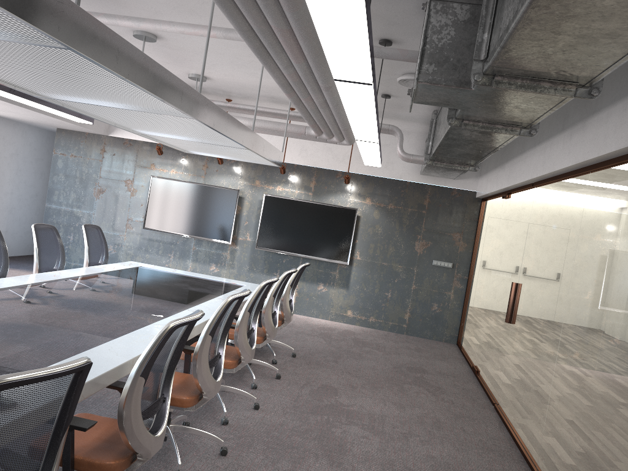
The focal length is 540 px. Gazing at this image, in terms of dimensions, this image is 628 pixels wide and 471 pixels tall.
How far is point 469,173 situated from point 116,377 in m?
7.20

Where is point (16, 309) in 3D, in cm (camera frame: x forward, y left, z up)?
(378, 207, -51)

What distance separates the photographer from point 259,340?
532cm

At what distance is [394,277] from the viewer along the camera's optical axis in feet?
29.9

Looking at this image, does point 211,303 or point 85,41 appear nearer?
point 85,41

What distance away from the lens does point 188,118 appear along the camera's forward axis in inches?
162

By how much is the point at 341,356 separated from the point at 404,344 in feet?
5.56

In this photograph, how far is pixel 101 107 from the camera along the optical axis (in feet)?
14.5

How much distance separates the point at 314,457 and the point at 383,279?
539cm

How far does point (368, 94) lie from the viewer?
309cm

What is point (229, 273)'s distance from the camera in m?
9.47

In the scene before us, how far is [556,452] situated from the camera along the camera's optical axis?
3.93m

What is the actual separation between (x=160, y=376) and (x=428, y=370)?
4.80 metres

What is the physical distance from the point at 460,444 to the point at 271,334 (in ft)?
6.56

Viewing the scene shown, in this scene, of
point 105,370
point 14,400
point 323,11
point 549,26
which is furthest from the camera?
point 105,370

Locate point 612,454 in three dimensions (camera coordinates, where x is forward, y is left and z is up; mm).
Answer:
(3093, -1697, -1247)

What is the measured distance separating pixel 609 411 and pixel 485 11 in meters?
2.44

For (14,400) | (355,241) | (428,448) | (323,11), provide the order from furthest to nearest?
(355,241), (428,448), (323,11), (14,400)

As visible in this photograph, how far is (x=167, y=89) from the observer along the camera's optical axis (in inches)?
138

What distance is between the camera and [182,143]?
252 inches

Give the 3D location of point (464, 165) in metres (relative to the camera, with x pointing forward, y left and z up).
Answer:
(6.98, -1.93, 0.89)

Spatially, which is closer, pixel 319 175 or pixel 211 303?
pixel 211 303
